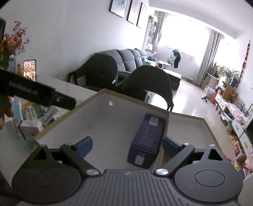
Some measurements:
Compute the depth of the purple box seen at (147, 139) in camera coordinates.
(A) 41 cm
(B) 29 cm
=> (B)
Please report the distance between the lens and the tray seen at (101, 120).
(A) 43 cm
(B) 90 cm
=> (A)
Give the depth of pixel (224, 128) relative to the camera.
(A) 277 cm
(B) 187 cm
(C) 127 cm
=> (B)
